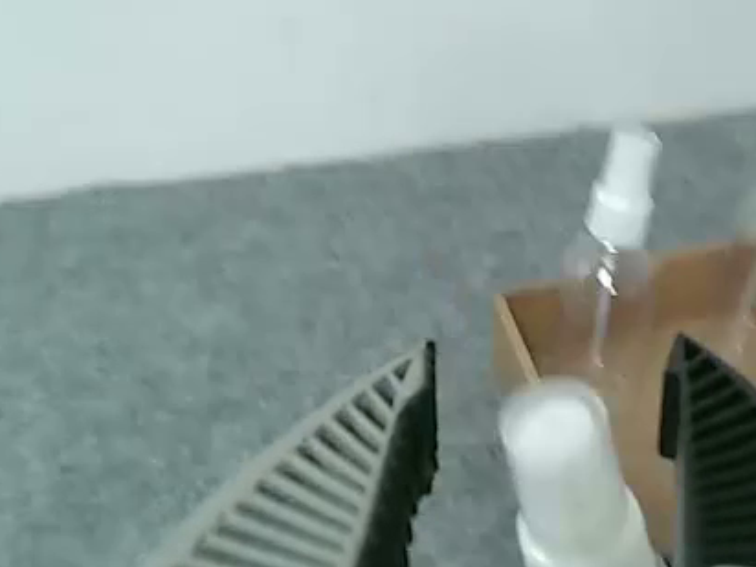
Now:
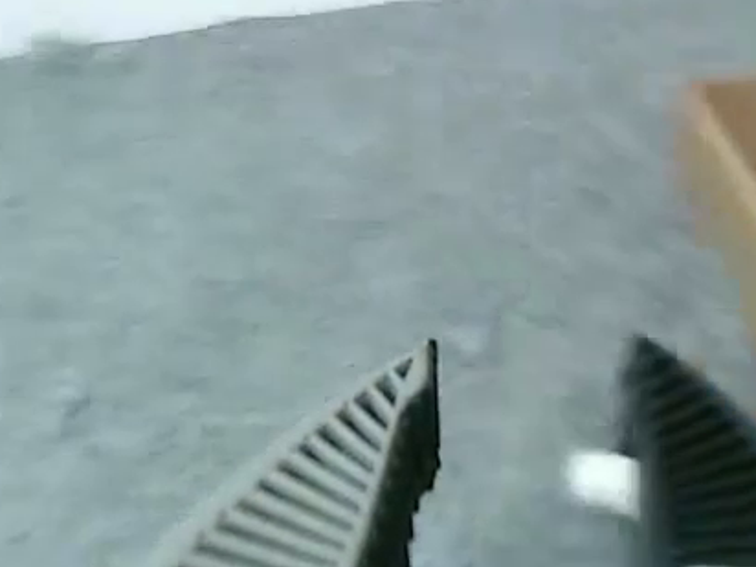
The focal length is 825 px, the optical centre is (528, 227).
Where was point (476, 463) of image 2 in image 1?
out of view
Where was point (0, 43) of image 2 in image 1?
out of view
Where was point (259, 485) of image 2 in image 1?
on the gripper
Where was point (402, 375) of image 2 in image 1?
on the gripper
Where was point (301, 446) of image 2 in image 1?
on the gripper
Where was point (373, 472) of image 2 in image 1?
on the gripper
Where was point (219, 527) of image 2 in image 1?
on the gripper
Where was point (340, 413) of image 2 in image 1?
on the gripper
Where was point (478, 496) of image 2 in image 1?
out of view
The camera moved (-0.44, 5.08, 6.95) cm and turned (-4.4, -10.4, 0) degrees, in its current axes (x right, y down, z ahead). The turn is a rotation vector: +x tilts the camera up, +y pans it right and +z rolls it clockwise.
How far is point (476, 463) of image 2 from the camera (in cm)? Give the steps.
Same point in image 1: out of view, so can't triangulate
Depth ≈ 24.4 cm
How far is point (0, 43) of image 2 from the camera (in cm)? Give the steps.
Same point in image 1: out of view, so can't triangulate
Depth ≈ 45.1 cm
